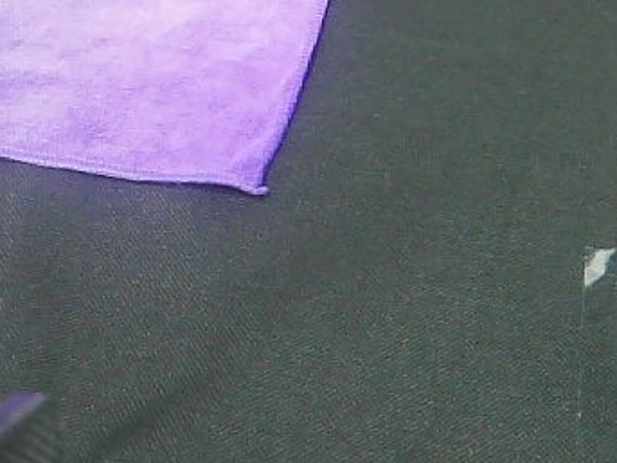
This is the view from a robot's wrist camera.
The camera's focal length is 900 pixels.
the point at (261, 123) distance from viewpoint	42.3 centimetres
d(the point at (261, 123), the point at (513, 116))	11.8 centimetres
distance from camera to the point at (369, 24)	45.3 centimetres
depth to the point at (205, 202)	40.3 centimetres
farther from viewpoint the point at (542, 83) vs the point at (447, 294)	The point at (542, 83)
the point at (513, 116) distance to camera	41.3 centimetres
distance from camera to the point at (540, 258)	37.1 centimetres
